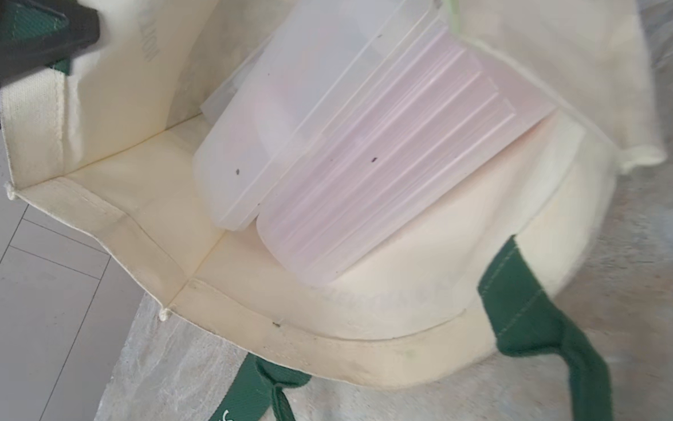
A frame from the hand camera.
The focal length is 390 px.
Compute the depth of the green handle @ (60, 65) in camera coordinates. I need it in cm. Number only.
21.2

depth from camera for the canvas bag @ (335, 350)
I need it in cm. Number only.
25.2

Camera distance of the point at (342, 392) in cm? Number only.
26.4

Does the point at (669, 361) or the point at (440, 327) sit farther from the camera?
point at (440, 327)

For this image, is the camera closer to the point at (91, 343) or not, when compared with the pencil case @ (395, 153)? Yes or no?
no

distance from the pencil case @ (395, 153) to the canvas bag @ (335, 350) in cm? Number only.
12.5

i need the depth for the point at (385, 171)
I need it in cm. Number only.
24.6

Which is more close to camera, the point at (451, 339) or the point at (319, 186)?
point at (451, 339)

